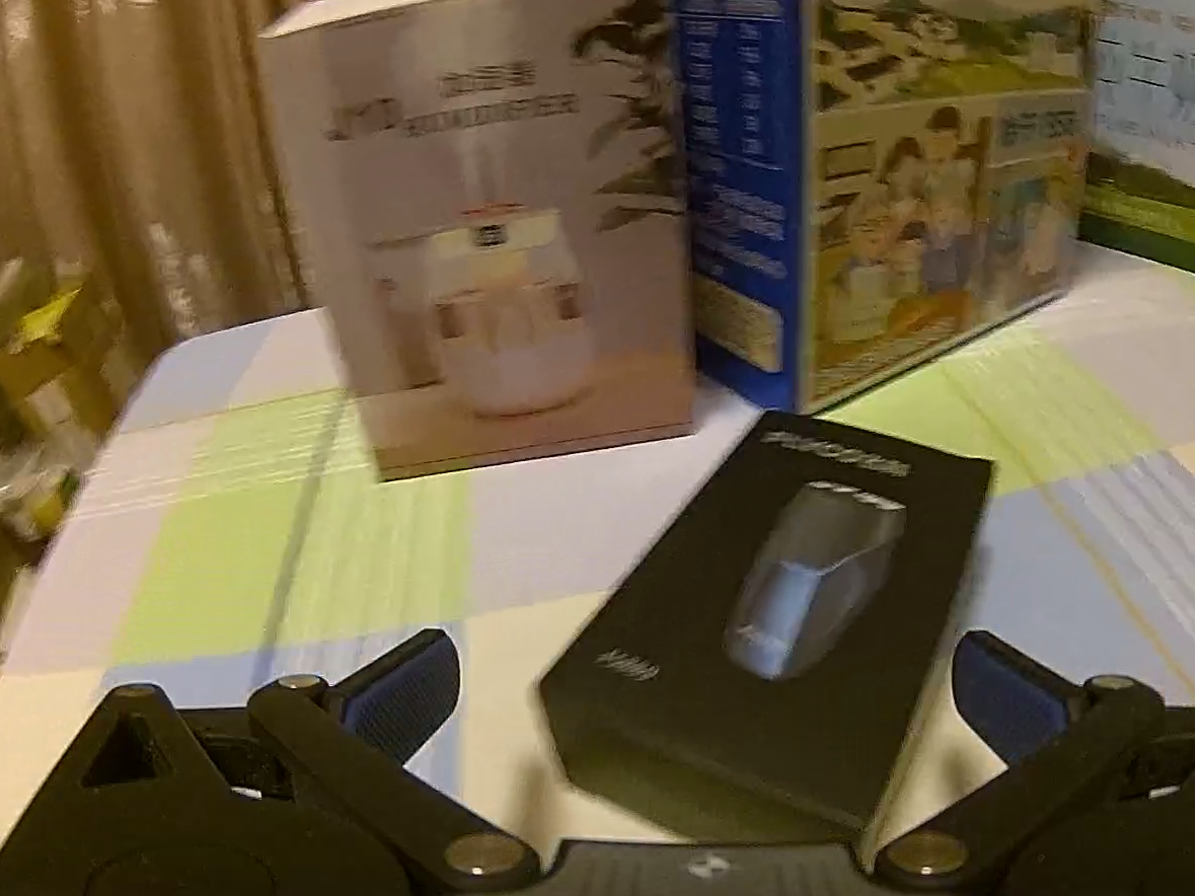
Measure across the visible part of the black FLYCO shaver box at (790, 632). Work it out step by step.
Physical size: about 7.6 cm
Edge pixels: (630, 575), (927, 681)
Size in the image = sqrt((927 - 630)^2 + (681 - 575)^2) = 315 px
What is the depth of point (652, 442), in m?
0.308
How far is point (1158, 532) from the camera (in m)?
0.252
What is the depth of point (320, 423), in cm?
32.9
